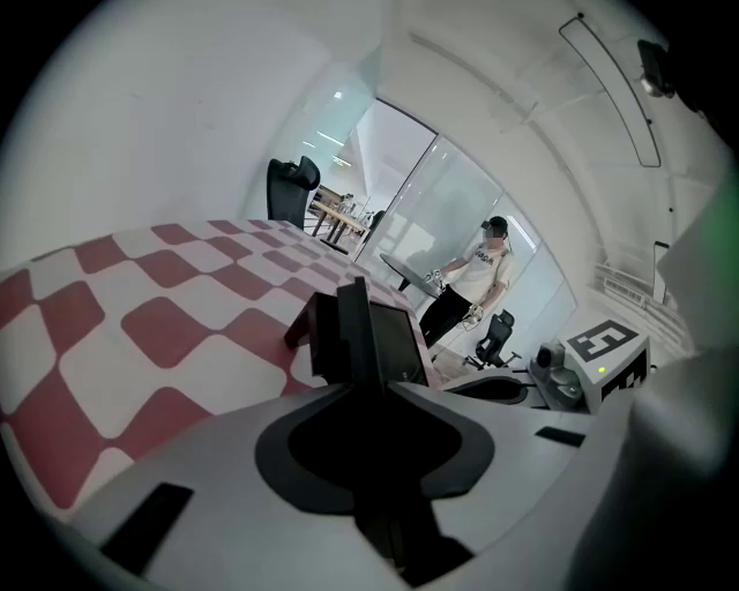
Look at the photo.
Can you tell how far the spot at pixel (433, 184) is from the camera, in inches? 72.8 inches or so.
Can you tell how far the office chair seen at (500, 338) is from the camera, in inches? 81.3 inches or so.
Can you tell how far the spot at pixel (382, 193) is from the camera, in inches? 95.9 inches or so.
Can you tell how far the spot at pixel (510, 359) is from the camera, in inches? 94.0 inches or so.
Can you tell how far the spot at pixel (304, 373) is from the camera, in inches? 7.0 inches or so.
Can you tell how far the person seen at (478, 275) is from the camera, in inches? 61.6 inches or so.
